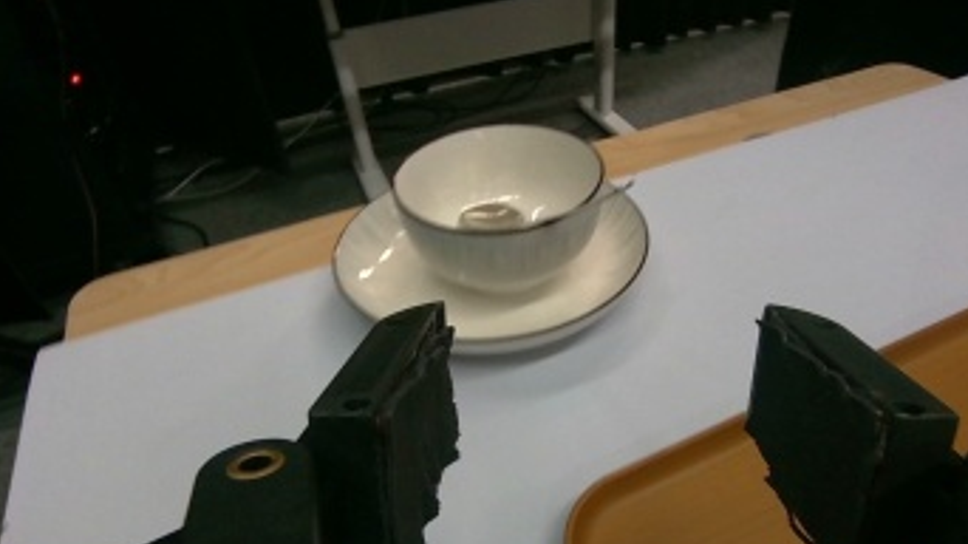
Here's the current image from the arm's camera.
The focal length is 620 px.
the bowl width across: 10.3 centimeters
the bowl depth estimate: 37.8 centimeters
